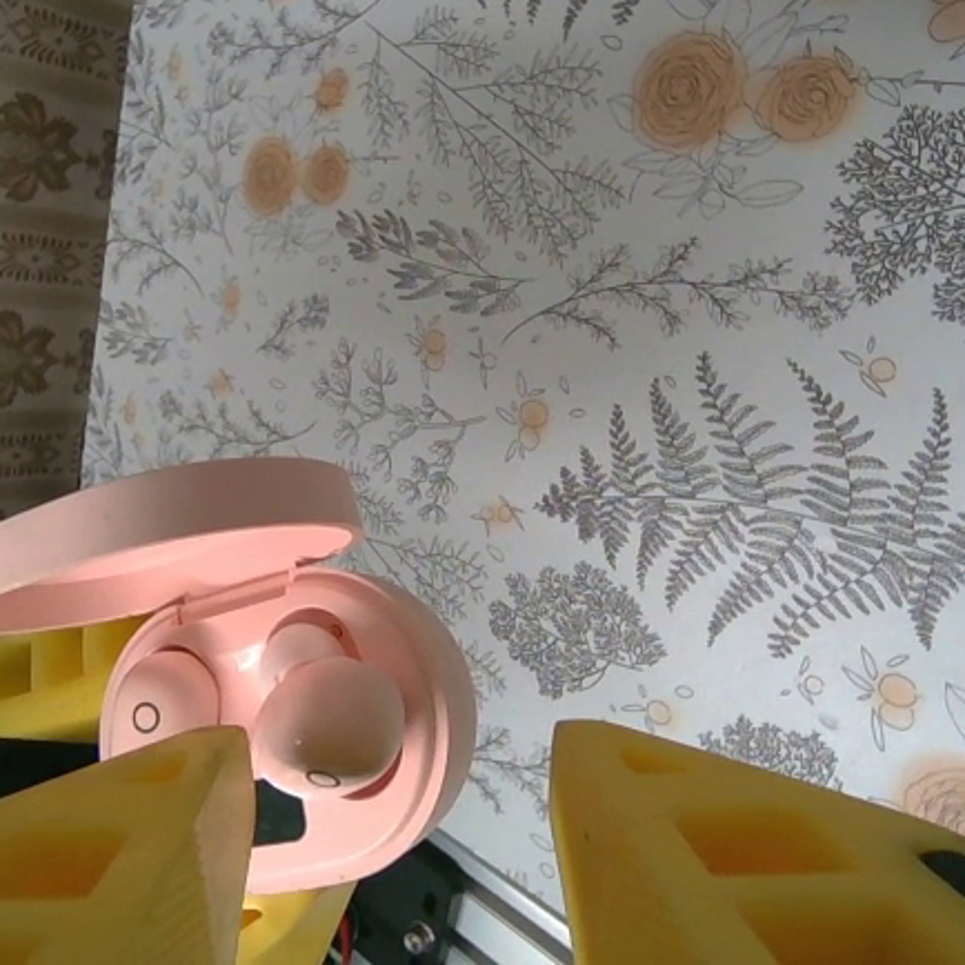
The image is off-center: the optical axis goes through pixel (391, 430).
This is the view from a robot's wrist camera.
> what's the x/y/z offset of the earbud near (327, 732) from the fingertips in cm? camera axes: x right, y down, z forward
(-0.8, -0.1, 0.7)
